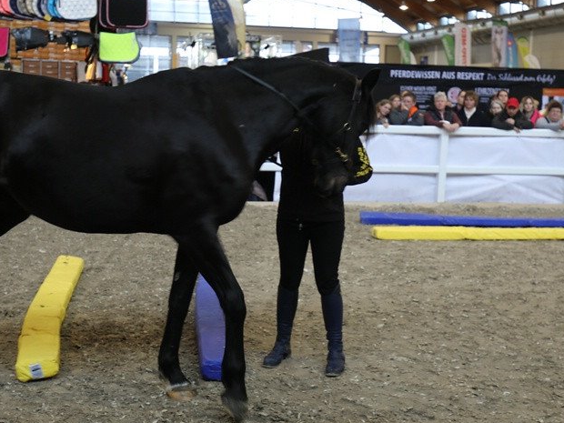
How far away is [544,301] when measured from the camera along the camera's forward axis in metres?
5.16

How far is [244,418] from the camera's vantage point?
10.4 feet

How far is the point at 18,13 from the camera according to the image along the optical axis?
1060 cm

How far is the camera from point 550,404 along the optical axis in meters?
3.36

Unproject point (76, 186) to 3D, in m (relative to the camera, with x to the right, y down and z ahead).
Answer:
(-0.92, -0.11, 3.27)

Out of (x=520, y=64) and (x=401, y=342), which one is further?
(x=520, y=64)

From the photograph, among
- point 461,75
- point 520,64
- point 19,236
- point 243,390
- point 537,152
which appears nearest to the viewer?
point 243,390

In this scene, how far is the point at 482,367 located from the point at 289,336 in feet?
3.41

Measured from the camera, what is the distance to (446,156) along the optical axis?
9.48 metres

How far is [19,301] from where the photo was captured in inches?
195

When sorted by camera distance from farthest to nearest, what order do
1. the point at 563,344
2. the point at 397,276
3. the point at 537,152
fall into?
the point at 537,152
the point at 397,276
the point at 563,344

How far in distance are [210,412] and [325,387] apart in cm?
62

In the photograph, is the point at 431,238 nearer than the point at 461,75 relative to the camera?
Yes

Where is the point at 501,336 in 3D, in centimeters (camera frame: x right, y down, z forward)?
(133, 75, 439)

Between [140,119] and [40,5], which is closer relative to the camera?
[140,119]

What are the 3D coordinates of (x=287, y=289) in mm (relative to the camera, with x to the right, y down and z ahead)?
(32, 416, 3893)

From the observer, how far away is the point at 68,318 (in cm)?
458

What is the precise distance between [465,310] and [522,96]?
800 centimetres

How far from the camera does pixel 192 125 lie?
3.25m

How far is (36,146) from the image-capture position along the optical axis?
325cm

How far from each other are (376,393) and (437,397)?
11.3 inches

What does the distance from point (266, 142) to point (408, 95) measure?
22.7ft

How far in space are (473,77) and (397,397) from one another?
30.4 feet
